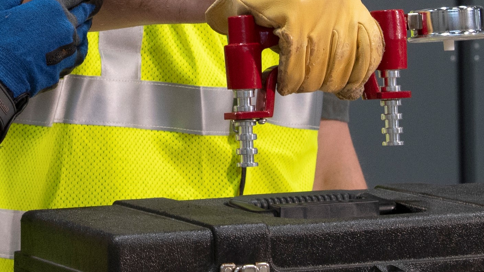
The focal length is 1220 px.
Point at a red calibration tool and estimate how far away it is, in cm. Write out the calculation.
Pixel: (387, 71)
Edges: (234, 92), (483, 29)
Span in pixels = sqrt((483 - 234)**2 + (92 - 29)**2) = 257 px
Physical span ~ 24.0 cm
Distance = focal length * physical span / span in pixels = 1220 * 24.0 / 257 = 113.9 cm
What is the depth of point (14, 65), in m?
1.088
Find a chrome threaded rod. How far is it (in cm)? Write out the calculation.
Pixel: (245, 129)
Edges: (243, 90), (247, 167)
Span in pixels = sqrt((247 - 243)**2 + (167 - 90)**2) = 77 px
Physical span ~ 6.8 cm
Distance = focal length * physical span / span in pixels = 1220 * 6.8 / 77 = 107.7 cm
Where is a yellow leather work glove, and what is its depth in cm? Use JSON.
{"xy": [298, 22], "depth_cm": 108.7}
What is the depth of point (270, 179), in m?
1.454
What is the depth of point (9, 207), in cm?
133.4
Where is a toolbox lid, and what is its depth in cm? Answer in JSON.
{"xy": [264, 237], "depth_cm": 103.7}
